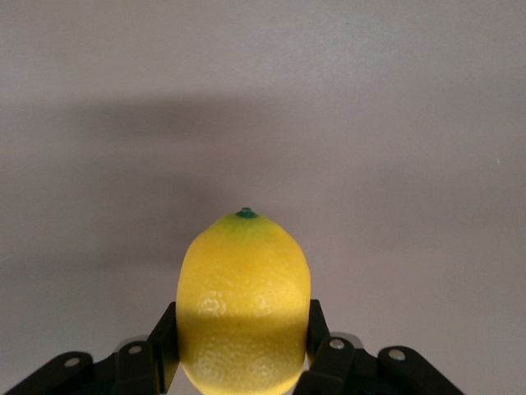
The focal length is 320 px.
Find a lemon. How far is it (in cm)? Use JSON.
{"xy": [243, 287], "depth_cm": 12.8}
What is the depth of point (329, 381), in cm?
8.8
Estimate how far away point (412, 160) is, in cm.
27.0
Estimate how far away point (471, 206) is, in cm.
28.4
